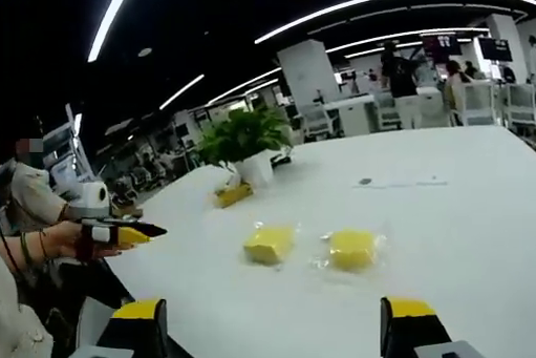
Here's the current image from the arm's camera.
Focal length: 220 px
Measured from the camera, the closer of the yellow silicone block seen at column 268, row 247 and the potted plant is the yellow silicone block.
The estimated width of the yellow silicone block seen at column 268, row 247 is 10.1 cm.
